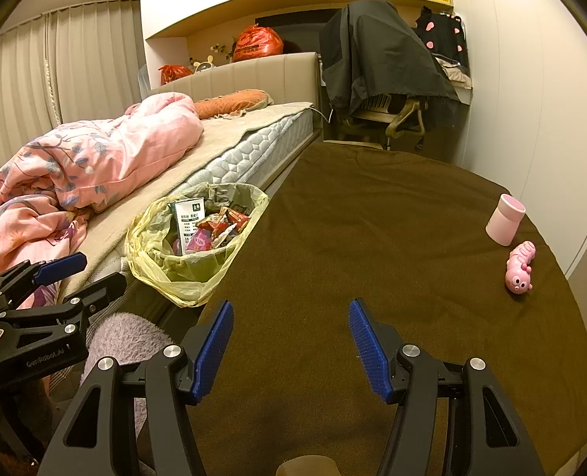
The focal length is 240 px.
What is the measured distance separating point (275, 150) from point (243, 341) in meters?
0.741

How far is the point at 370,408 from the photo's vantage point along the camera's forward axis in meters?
0.134

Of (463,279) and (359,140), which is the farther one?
(359,140)

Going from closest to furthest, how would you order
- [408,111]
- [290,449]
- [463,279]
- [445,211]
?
[290,449], [463,279], [445,211], [408,111]

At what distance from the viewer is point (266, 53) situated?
121.4cm

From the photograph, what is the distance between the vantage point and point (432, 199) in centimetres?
35.5

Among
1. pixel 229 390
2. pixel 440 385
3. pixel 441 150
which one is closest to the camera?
pixel 440 385

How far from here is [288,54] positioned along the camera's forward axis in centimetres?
113.7

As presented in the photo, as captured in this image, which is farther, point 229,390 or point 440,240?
point 440,240

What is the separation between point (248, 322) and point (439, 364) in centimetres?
16.3

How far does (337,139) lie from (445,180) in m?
1.424

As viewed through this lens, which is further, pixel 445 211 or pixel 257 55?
pixel 257 55

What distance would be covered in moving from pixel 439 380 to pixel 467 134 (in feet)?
5.218

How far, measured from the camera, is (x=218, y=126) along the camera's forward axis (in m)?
0.896

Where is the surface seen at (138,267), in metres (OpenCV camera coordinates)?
(-0.215, 0.040, 0.284)

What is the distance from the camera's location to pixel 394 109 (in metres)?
1.020

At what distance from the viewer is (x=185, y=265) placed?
29.3cm

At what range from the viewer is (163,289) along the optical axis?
0.275m

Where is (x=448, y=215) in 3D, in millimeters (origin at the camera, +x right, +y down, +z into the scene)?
(245, -37, 322)

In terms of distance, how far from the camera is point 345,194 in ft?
1.186

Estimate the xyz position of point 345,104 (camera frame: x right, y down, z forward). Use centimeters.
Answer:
(26.1, -67.7, 106.5)

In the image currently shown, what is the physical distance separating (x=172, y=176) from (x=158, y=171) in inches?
2.35

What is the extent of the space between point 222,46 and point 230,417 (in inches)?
97.78
